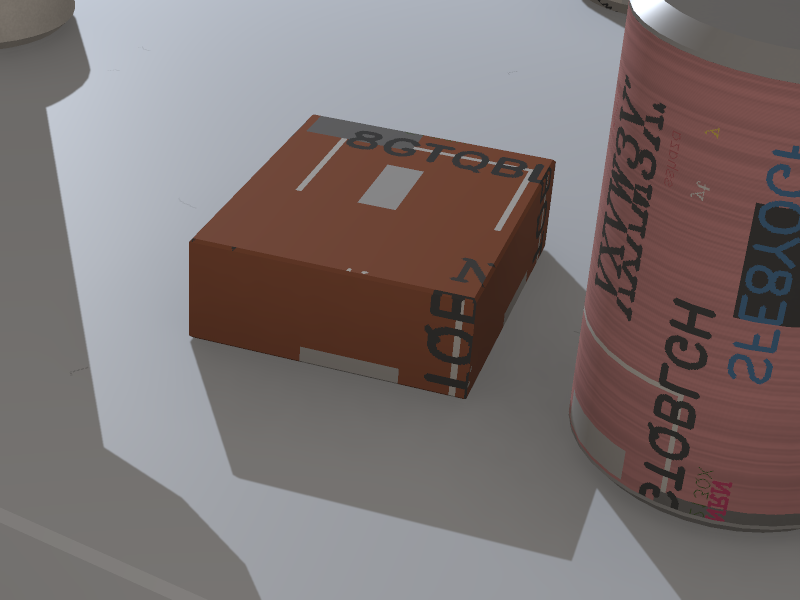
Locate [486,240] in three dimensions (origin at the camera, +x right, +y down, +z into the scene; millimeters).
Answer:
(22, -15, 387)

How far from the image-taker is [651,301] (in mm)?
318

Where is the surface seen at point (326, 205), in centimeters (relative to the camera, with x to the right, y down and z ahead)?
(-1.9, -2.4, 39.8)

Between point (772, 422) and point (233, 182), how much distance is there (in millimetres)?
209

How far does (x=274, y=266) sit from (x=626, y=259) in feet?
0.305

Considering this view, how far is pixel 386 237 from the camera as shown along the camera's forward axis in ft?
1.262

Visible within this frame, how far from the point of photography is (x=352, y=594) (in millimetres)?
310

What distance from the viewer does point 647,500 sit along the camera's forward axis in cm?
33.7

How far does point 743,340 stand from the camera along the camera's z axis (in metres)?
0.310

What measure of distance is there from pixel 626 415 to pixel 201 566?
0.315 feet

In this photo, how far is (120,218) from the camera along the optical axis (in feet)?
1.461

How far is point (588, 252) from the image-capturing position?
1.466ft

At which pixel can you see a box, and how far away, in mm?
(373, 254), 376 mm

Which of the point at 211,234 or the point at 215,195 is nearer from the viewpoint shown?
the point at 211,234

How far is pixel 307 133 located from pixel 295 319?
78 millimetres

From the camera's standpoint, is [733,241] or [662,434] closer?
[733,241]

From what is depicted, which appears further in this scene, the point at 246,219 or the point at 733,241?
the point at 246,219

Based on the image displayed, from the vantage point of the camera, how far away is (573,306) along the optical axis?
0.419 meters
